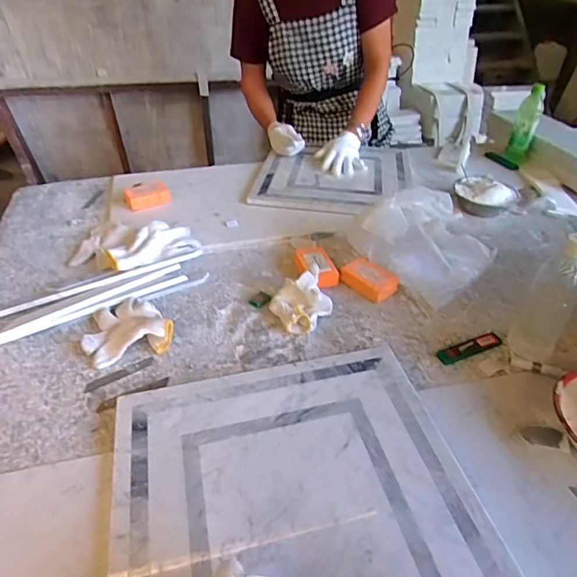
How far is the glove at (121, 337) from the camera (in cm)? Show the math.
Edge pixels: (80, 345), (171, 321)
True size ≈ 14.8 cm
Size in pixels = sqrt((171 - 80)^2 + (345 - 321)^2) = 94 px
Focal length ≈ 440 px
Distance = focal length * true size / size in pixels = 440 * 14.8 / 94 = 69.3 cm
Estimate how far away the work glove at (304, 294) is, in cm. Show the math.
Edge pixels: (268, 308), (318, 280)
True size ≈ 9.5 cm
Size in pixels = sqrt((318 - 268)^2 + (308 - 280)^2) = 57 px
Distance = focal length * true size / size in pixels = 440 * 9.5 / 57 = 73.3 cm
